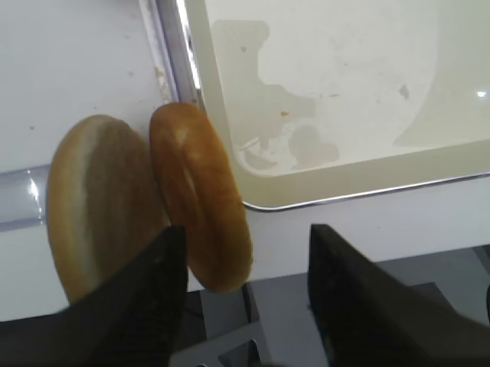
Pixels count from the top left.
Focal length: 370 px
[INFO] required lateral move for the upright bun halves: left
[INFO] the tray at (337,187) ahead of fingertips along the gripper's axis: 8.1 cm
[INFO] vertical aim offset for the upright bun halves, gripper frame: up by 1.0 cm
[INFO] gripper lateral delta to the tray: right by 4.9 cm
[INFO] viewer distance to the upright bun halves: 13.7 cm
